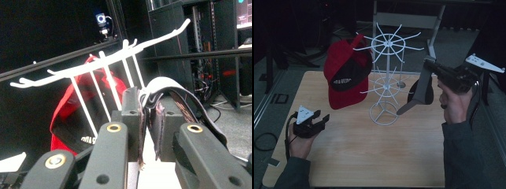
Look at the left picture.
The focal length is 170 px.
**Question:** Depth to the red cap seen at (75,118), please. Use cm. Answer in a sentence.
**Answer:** The range from the camera to the red cap seen at (75,118) is 41.0 centimeters.

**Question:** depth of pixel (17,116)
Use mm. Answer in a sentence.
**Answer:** From the viewpoint of this photo, pixel (17,116) is 1080 millimeters away.

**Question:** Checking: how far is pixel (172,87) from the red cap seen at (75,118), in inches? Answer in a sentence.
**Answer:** Pixel (172,87) and the red cap seen at (75,118) are 13.8 inches apart.

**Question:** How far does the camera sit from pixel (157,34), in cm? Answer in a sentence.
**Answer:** The distance from the camera to pixel (157,34) is 158.4 centimeters.

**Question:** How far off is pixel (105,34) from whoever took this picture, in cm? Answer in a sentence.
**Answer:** Pixel (105,34) is at a depth of 142.3 centimeters.

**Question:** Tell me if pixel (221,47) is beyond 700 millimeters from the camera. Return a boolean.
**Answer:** True

